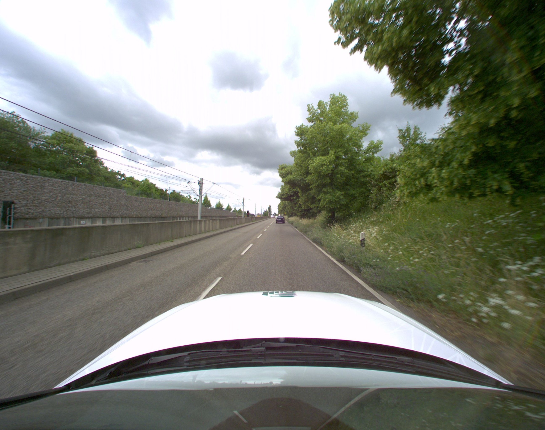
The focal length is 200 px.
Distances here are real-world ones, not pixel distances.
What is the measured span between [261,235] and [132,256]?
9800 millimetres

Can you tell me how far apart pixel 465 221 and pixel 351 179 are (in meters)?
10.4

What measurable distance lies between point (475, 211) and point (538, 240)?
2412mm

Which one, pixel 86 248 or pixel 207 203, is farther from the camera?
pixel 207 203

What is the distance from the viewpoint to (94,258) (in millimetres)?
6349

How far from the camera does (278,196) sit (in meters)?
30.4

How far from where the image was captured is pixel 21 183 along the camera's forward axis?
1229cm

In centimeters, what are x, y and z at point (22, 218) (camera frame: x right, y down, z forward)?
(-1461, 28, 1175)

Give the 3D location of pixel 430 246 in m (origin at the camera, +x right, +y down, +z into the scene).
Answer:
(4.17, 0.88, 5.52)

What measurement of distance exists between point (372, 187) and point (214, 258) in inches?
420

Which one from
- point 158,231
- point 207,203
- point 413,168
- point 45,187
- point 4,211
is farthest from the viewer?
point 207,203

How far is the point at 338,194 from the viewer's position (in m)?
13.7

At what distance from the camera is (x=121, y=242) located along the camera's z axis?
7619 mm

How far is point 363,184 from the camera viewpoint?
52.1 feet

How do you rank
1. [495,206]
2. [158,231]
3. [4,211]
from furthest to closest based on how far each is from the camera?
[4,211]
[158,231]
[495,206]

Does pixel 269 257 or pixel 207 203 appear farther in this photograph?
pixel 207 203

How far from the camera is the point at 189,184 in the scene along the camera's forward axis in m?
27.5

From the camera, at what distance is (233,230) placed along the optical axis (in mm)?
21779

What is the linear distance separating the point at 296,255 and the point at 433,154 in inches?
206

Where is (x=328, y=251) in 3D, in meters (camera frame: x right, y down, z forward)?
(2.09, 1.47, 8.08)

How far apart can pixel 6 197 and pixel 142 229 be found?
33.1 feet

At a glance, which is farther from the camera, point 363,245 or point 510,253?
point 363,245

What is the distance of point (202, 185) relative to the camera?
89.5 feet
